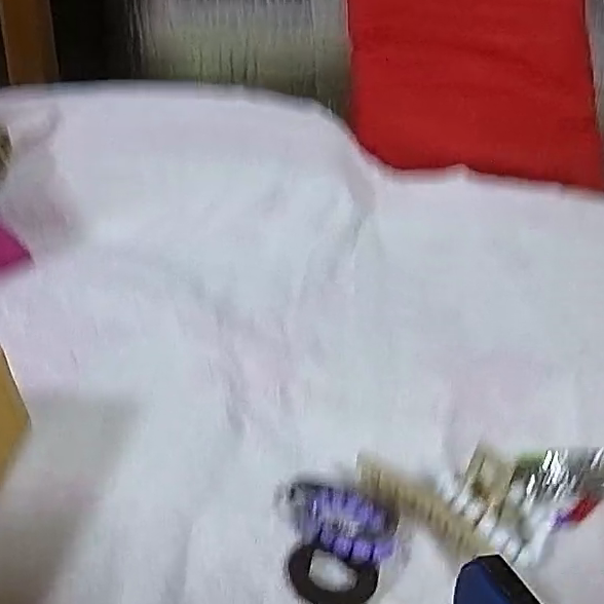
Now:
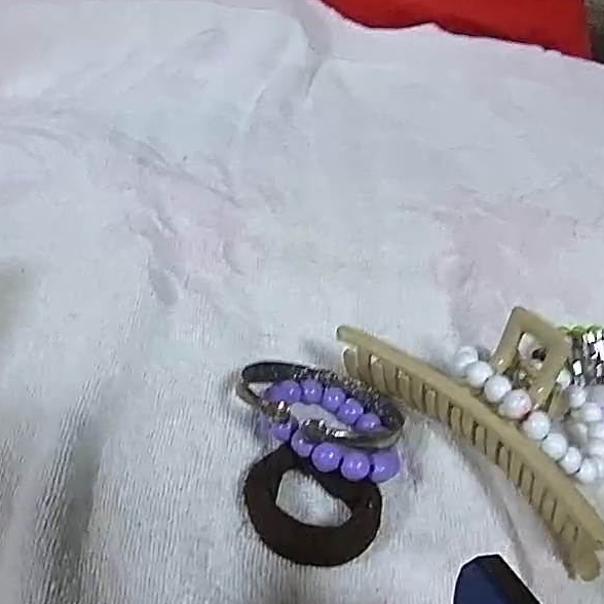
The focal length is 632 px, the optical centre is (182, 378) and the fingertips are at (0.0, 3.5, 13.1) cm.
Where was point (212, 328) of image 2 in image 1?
[269, 450]
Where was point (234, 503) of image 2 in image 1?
[281, 571]
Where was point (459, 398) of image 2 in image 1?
[435, 507]
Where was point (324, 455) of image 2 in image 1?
[342, 542]
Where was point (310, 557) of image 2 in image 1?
out of view
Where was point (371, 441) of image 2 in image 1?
[374, 534]
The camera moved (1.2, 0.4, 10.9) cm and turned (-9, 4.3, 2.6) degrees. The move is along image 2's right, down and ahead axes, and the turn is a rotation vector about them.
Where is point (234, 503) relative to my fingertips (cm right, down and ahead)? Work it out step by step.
Match in image 1: (281, 571)
Lens distortion: too large to triangulate
Depth by eye ≈ 20.4 cm
Right of the camera = (x - centre x) * depth / focal length = (234 - 182) * 20.4 / 632 = 1.7 cm
Down from the camera = (y - centre y) * depth / focal length = (503 - 378) * 20.4 / 632 = 4.0 cm
Offset = (right, down, depth) - fingertips = (1.7, 4.0, 20.4) - (0.0, 3.5, 13.1) = (1.7, 0.5, 7.3) cm
Between the fingers? no
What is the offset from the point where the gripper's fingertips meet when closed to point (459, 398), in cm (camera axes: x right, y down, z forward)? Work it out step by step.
Match in image 1: (435, 507)
Lens distortion: too large to triangulate
Depth by eye ≈ 20.4 cm
Right of the camera ≈ 9.6 cm
Down from the camera ≈ 0.7 cm
Offset = (right, down, depth) - fingertips = (9.6, 0.7, 20.4) - (0.0, 3.5, 13.1) = (9.6, -2.8, 7.3) cm
Between the fingers? no
